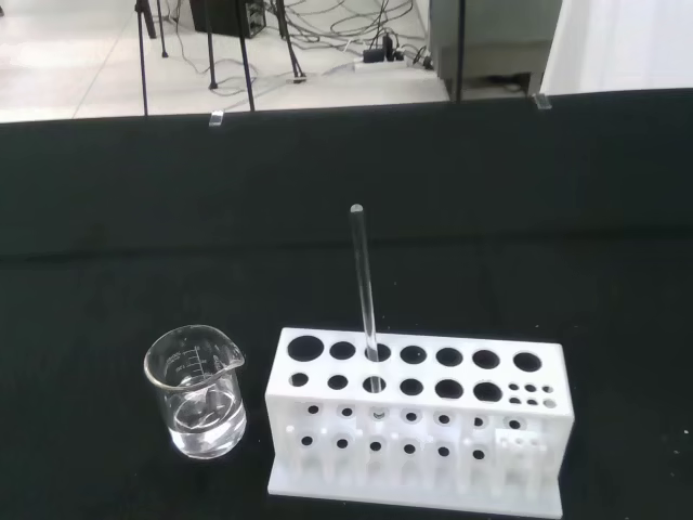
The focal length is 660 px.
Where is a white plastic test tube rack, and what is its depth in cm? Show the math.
Pixel: (466, 432)
Edge pixels: (269, 409), (570, 432)
Apparent size = √((570 − 269)² + (432 − 409)²) = 302 px
Physical size ≈ 22.5 cm
Distance from the camera = focal length × physical size / apparent size = 660 × 22.5 / 302 = 49.2 cm
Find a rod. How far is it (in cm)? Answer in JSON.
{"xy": [357, 210], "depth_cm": 40.5}
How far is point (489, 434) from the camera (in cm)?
49.8
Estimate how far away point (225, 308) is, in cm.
69.5
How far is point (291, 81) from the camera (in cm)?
267.0
